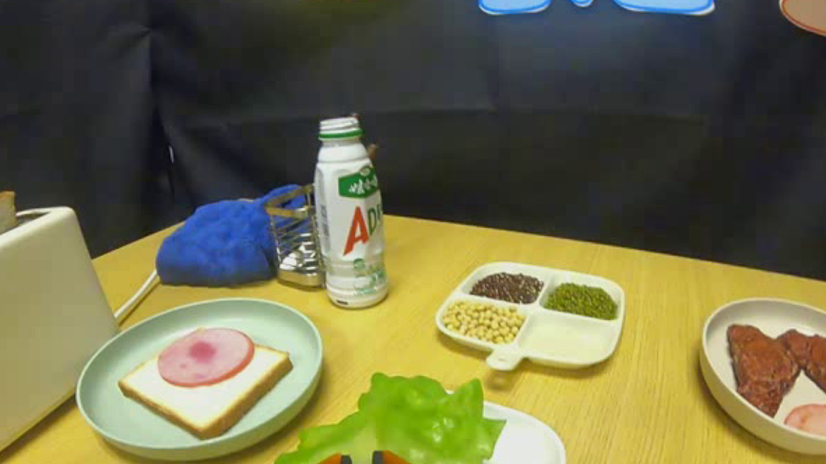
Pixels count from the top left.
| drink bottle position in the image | (348,214) |
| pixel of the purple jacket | Not in frame |
